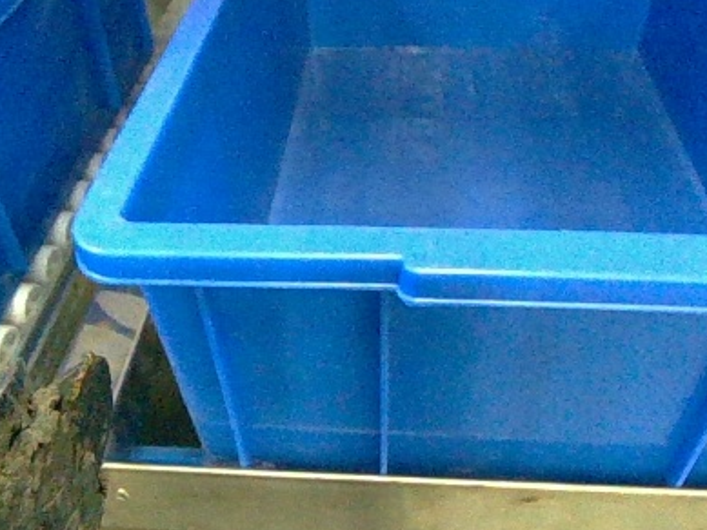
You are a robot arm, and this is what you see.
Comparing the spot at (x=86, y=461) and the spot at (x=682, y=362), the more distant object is the spot at (x=682, y=362).
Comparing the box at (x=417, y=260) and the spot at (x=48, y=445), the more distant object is the box at (x=417, y=260).
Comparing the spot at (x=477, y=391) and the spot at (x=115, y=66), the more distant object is the spot at (x=115, y=66).
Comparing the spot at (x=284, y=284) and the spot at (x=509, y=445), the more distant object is the spot at (x=509, y=445).
